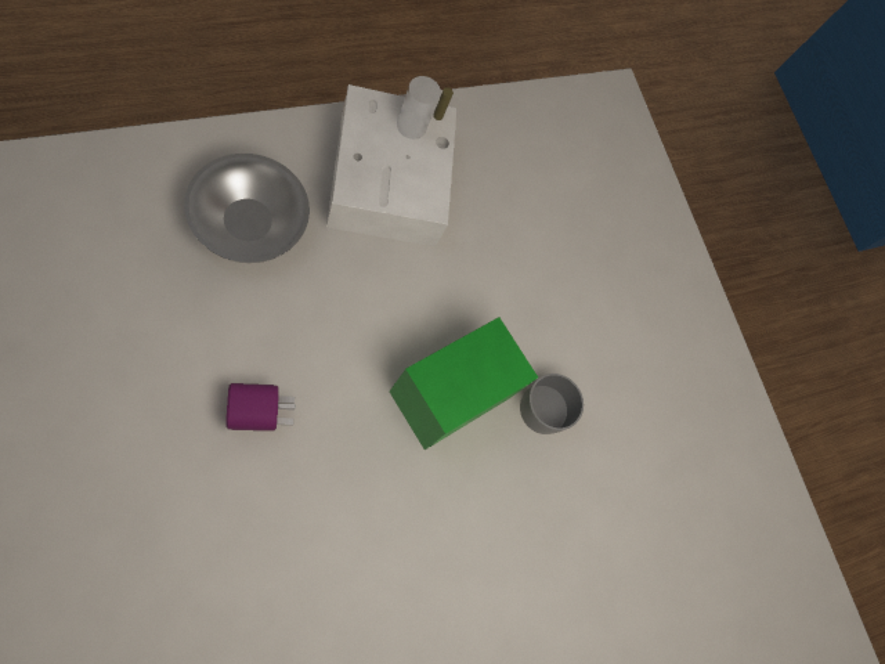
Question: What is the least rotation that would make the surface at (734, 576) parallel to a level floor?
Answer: 0 deg

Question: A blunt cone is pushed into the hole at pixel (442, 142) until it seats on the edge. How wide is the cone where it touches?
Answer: 1.6 centimeters

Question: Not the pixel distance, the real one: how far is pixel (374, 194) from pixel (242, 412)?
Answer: 26.4 centimeters

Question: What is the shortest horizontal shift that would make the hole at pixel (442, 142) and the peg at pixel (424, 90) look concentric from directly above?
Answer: 3.8 centimeters

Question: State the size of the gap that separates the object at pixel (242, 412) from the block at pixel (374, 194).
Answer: 19.3 centimeters

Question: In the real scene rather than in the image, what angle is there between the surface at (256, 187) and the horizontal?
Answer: 31 deg

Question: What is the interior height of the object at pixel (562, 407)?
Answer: 3.4 centimeters

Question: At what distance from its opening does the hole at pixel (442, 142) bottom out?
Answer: 1.2 centimeters

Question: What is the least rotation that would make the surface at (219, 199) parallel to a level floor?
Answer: 30 deg

